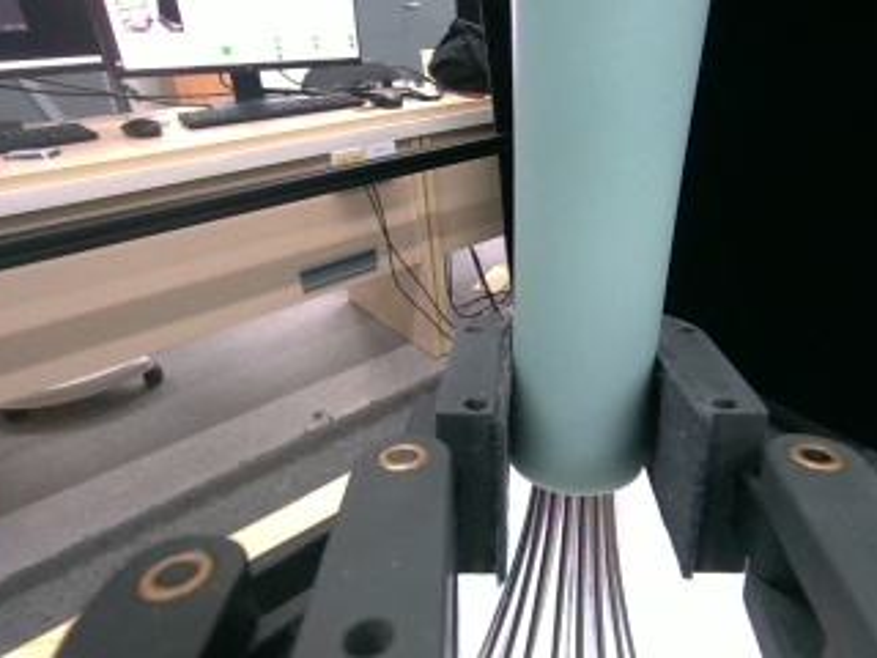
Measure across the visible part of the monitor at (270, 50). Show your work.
Actual size ≈ 58.6 cm
Edges: (105, 50), (360, 50)
Size in the image = 360 - 105 = 255 px
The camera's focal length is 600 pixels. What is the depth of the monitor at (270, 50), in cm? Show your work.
Distance = focal length × actual size / size in the image = 600 × 58.6 / 255 = 137.9 cm
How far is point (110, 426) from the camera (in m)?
1.563
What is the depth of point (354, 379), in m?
1.701
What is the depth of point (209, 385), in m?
1.709
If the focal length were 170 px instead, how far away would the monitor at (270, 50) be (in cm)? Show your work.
Distance = focal length × actual size / size in the image = 170 × 58.6 / 255 = 39.1 cm
